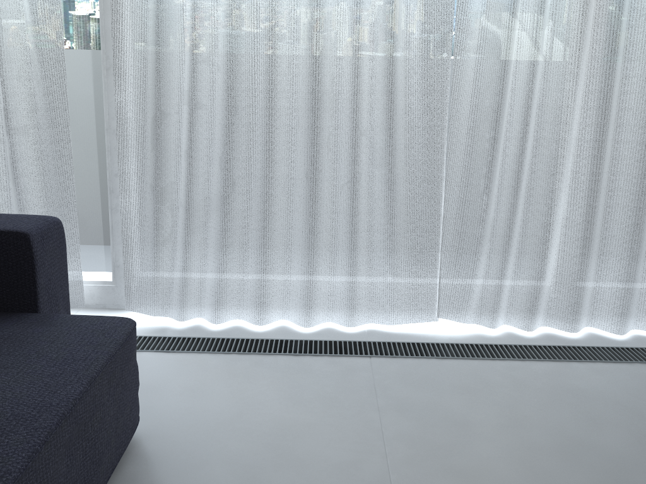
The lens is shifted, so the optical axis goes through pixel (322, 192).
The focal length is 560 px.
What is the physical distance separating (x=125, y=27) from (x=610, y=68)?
1590 mm

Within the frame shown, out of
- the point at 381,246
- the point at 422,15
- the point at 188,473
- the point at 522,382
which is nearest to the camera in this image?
the point at 188,473

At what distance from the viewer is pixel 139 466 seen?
1257 millimetres

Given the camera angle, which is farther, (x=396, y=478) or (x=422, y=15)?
(x=422, y=15)

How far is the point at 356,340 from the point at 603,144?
1.06 m

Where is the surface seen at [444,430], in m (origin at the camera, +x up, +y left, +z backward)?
(-0.61, -0.31, -1.42)

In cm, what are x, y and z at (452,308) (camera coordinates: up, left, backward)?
(-42, -46, -199)

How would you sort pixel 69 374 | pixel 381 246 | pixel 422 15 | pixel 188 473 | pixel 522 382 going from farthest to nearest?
pixel 381 246 > pixel 422 15 > pixel 522 382 > pixel 188 473 > pixel 69 374

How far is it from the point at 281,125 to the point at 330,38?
330 mm

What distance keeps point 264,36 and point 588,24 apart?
1.05m

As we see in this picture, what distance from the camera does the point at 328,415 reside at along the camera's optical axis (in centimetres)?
147

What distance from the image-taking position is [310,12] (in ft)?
5.83

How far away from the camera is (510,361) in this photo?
1.79 m

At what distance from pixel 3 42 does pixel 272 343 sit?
1344 mm

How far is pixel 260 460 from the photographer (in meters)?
1.29

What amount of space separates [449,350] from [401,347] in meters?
0.17

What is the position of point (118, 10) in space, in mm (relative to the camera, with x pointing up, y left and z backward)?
(588, 659, -1799)

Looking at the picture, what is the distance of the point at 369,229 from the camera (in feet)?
6.45

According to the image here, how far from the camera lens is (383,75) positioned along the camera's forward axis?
1.82 m

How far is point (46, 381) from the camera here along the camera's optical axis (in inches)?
40.7

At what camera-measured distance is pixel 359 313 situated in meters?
1.99

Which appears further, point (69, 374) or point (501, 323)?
point (501, 323)

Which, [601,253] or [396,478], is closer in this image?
[396,478]
